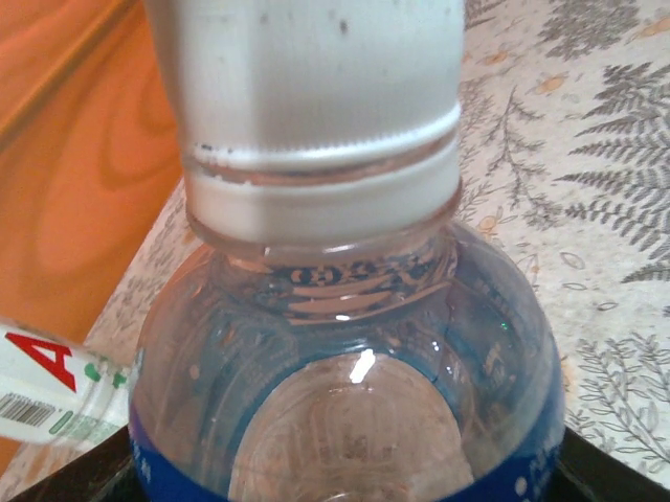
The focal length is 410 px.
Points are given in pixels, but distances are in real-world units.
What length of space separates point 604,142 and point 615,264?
72 mm

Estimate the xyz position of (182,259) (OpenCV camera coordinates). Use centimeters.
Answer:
(-16.0, 1.0, 42.6)

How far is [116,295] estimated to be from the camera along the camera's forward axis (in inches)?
19.03

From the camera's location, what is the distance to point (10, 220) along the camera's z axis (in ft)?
1.532

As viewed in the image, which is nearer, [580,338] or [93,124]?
[580,338]

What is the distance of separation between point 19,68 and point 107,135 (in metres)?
0.114

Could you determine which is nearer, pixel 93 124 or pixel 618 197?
pixel 618 197

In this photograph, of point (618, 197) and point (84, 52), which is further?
point (84, 52)

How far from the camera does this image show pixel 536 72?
0.263 m

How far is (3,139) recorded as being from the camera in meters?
0.468

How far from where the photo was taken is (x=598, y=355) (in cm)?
15.6

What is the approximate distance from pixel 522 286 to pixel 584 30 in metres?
0.186

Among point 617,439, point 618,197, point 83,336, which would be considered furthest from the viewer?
point 83,336

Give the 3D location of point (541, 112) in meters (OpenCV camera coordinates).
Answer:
(0.123, -0.082, 0.242)

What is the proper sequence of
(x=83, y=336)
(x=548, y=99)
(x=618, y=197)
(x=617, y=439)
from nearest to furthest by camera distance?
(x=617, y=439), (x=618, y=197), (x=548, y=99), (x=83, y=336)

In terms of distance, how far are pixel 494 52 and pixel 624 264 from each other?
202 mm

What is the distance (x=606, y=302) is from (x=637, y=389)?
0.035 m

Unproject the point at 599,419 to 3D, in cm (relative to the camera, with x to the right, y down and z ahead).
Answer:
(9.5, 6.1, 14.5)

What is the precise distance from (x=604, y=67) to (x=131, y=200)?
0.560 metres

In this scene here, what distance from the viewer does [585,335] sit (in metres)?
0.163

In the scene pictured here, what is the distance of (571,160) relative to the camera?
212 mm

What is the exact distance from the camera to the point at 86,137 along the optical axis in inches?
21.09

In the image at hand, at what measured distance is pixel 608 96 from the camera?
0.219 metres
